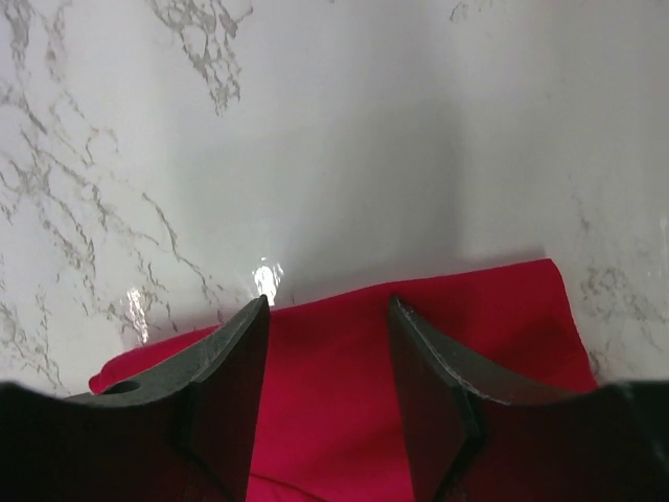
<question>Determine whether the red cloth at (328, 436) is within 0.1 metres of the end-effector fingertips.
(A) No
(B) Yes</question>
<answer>B</answer>
